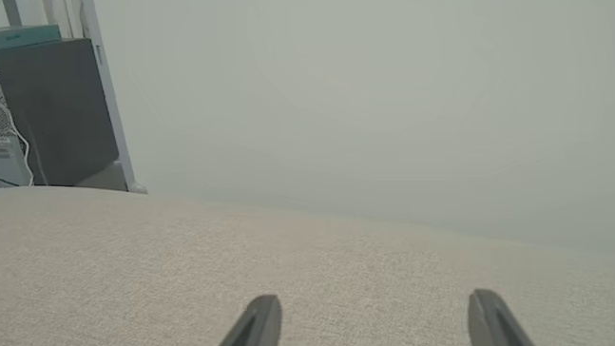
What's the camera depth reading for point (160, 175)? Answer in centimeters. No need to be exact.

103 cm.

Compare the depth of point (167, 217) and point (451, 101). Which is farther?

Point (451, 101).

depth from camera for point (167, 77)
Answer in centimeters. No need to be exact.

94 cm.

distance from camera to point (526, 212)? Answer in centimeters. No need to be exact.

74 cm.

